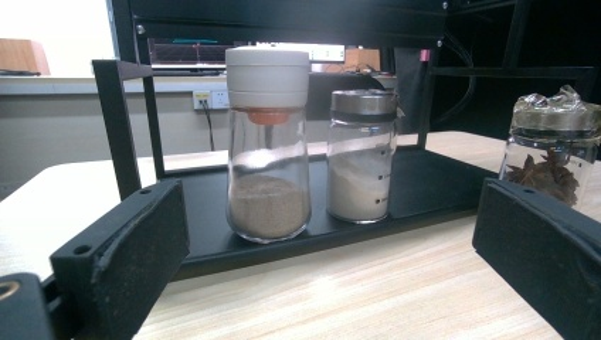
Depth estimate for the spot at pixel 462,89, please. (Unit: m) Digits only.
1.72
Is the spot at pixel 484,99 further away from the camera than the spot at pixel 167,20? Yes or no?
yes
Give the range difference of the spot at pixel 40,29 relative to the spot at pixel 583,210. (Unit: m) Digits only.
1.73
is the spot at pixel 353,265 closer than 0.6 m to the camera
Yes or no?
yes
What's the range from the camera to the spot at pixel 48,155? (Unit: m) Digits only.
1.45
